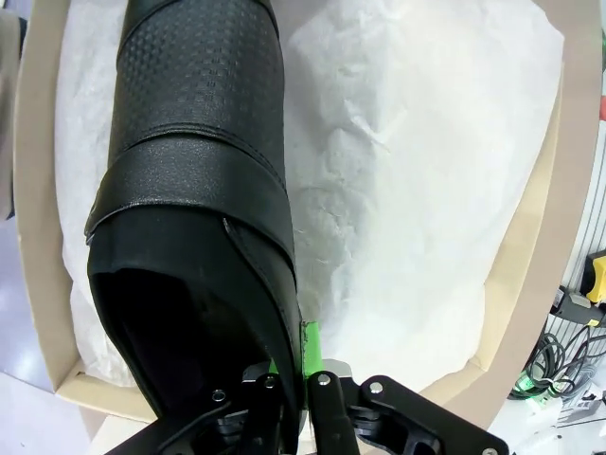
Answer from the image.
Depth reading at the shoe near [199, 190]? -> 84 mm
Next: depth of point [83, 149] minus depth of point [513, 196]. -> -60 mm
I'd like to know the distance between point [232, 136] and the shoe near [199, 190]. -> 22 mm
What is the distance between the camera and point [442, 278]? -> 250 mm
